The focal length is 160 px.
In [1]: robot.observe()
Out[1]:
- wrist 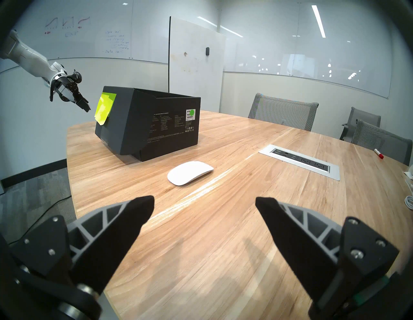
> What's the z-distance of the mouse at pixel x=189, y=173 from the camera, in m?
Depth: 0.332 m.
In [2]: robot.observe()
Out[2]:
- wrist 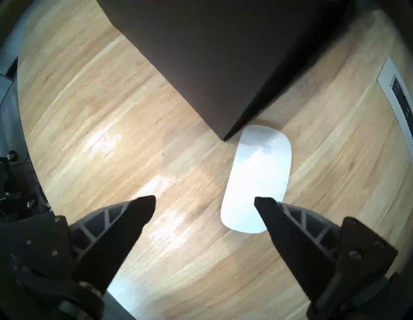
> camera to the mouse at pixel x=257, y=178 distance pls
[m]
The camera is 0.149 m from the mouse at pixel x=257, y=178.
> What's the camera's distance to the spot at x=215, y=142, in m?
It's roughly 0.167 m from the lens.
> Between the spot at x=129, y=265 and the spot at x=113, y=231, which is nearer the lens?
The spot at x=113, y=231 is in front.
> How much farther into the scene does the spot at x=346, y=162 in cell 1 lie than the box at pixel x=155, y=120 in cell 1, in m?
I'd say 0.109 m.
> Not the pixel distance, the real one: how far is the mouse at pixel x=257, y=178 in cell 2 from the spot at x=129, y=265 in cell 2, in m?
Looks like 0.173 m.
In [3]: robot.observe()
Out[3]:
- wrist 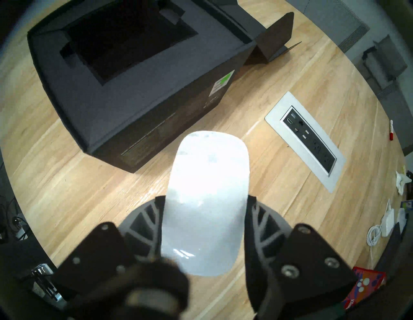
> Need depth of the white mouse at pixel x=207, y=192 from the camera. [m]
Its depth is about 0.106 m.
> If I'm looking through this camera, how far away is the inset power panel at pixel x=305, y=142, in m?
Around 0.349 m.
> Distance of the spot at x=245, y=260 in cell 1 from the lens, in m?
The spot at x=245, y=260 in cell 1 sits about 0.182 m away.
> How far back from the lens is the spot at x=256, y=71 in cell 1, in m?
Roughly 2.513 m from the viewpoint.
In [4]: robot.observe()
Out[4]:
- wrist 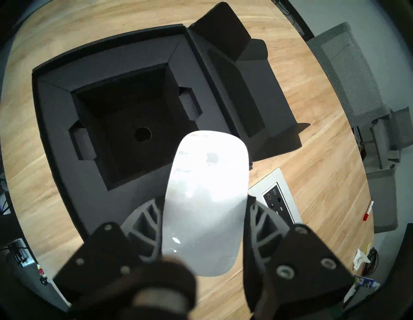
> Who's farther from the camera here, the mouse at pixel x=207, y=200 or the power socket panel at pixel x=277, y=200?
The power socket panel is further away.
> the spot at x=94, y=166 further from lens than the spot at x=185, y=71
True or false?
False.
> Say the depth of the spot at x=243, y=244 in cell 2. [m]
Roughly 0.163 m.
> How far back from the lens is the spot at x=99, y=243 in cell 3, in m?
Approximately 0.061 m.
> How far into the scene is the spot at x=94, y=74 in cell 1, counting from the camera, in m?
Approximately 1.644 m.
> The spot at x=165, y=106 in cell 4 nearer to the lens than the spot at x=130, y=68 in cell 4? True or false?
False.
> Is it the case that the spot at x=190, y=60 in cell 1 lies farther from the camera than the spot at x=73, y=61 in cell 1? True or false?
True.
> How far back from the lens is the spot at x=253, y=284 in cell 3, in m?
It's about 0.060 m away.
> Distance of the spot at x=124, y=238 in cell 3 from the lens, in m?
Maybe 0.071 m.
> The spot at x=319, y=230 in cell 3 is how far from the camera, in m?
Somewhere near 0.313 m.
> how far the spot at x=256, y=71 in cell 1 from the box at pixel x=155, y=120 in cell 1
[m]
2.692 m or so.
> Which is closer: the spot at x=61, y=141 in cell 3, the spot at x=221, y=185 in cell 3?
The spot at x=221, y=185 in cell 3 is nearer.
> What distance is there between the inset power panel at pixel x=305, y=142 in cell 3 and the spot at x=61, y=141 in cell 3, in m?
Estimated: 0.501 m.
